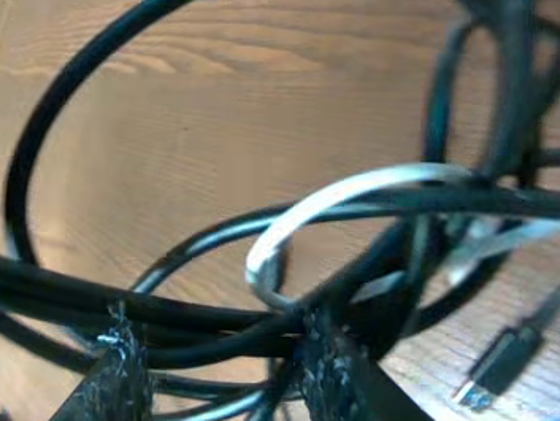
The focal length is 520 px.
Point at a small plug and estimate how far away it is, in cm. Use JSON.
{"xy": [500, 364], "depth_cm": 21.4}
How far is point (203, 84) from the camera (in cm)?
40.9
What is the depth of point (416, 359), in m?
0.24
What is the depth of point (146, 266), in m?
0.42
